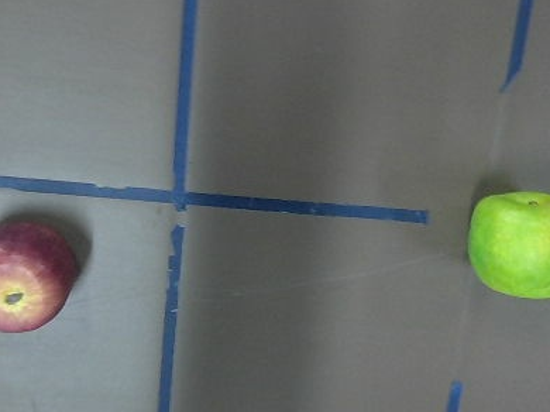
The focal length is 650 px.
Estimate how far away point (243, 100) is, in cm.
48.6
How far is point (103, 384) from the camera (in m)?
0.53
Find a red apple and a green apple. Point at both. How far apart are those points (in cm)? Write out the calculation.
Red apple: pixel (23, 267), depth ≈ 44.1 cm
Green apple: pixel (530, 239), depth ≈ 44.4 cm
Gap across the image ≈ 34.4 cm
Depth gap = 44.4 - 44.1 = 0.3 cm
Straight-line distance = sqrt(gap across the image^2 + depth gap^2) = sqrt(34.4^2 + 0.3^2) = 34.4 cm
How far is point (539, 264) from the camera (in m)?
0.45
